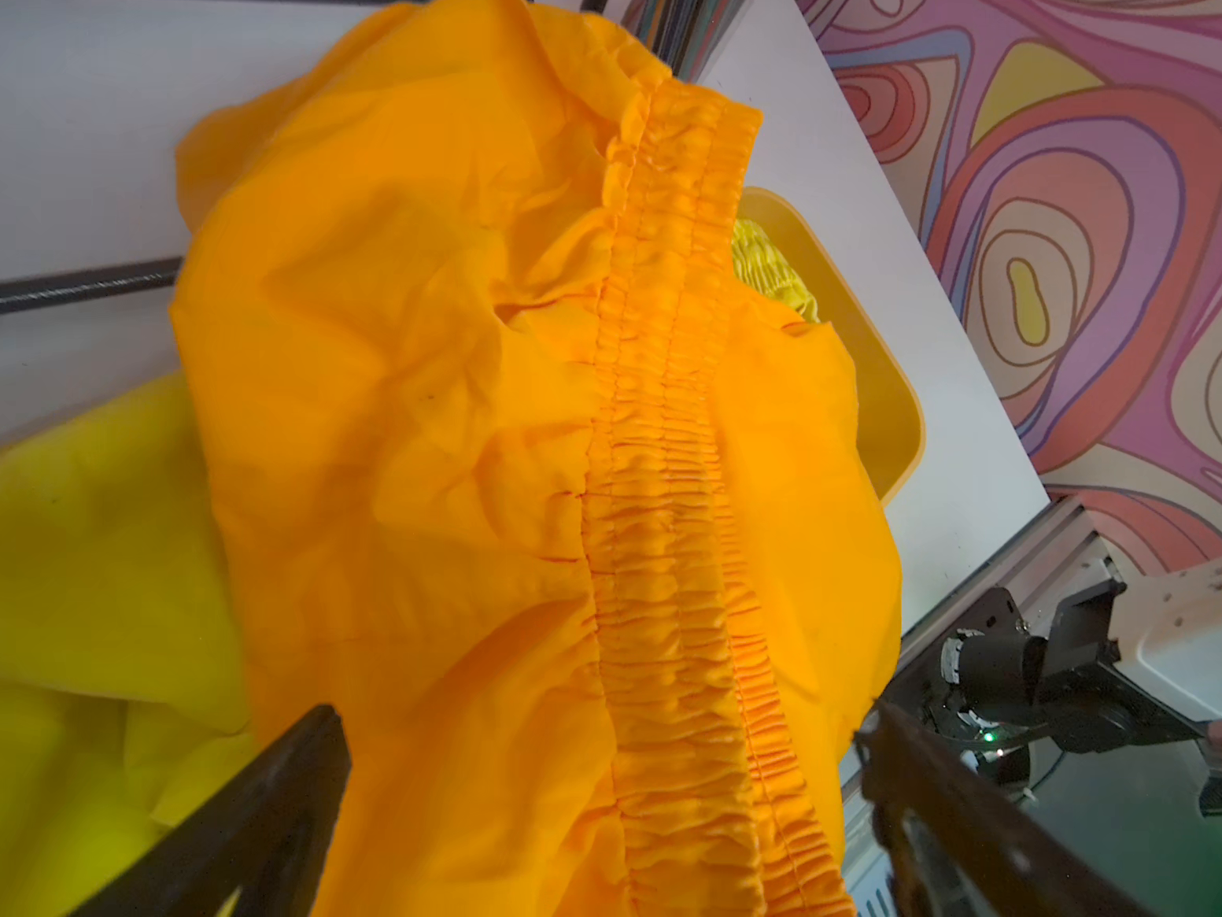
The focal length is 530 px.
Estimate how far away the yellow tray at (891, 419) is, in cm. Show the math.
Real size ≈ 23.7 cm
Opposite edges: (771, 192), (910, 473)
Size in the image = √((910 - 771)² + (473 - 192)²) = 313 px
Distance = focal length · real size / size in the image = 530 · 23.7 / 313 = 40.1 cm
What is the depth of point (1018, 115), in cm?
56.1
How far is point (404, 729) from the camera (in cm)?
14.3
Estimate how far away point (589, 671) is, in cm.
14.3
